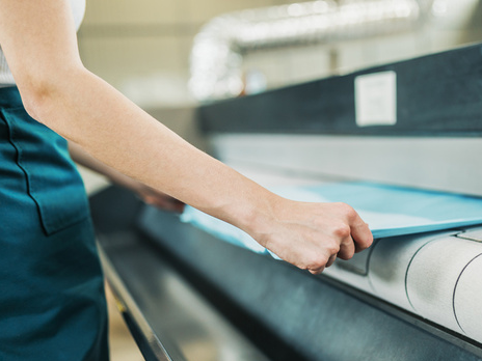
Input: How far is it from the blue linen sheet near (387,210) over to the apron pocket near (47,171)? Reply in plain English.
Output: In the real scene, the blue linen sheet near (387,210) and the apron pocket near (47,171) are separated by 37.7cm, point to point.
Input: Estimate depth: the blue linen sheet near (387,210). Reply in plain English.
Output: The blue linen sheet near (387,210) has a depth from the camera of 74.6cm.
